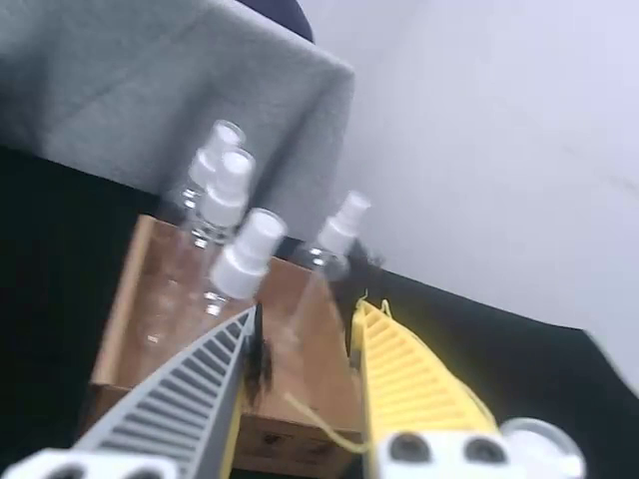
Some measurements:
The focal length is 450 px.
Along the optical axis, the spot at (582, 251) lies beyond the spot at (107, 88) by 37 cm.
Of the spot at (627, 50) and the grey fabric backdrop at (150, 90), the more remote from the camera is the spot at (627, 50).
Checking the spot at (178, 205) against the spot at (573, 295), the one with less depth is the spot at (178, 205).
The scene depth at the spot at (300, 413) is 32 cm.
The range from the camera to the spot at (248, 433) is 24 cm.
